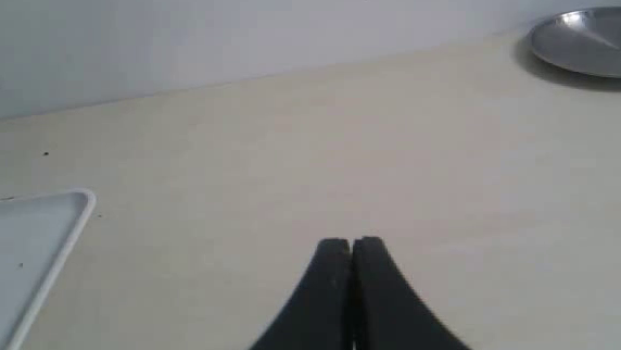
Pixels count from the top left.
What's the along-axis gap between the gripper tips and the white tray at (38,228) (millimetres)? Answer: 298 mm
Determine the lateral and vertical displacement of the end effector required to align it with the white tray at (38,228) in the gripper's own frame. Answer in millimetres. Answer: left: 253 mm; down: 163 mm
